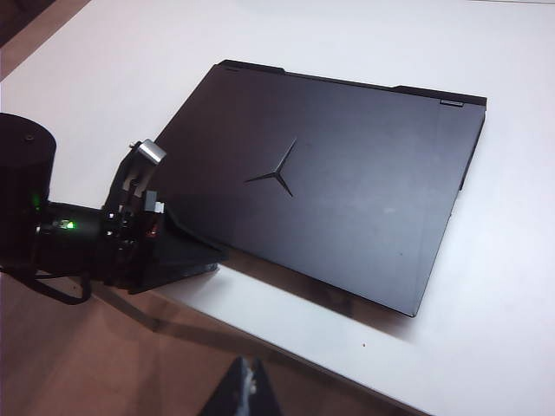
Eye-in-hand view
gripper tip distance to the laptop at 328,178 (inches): 13.0
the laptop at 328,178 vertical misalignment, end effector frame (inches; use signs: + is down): 4.3
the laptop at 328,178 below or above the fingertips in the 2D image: above
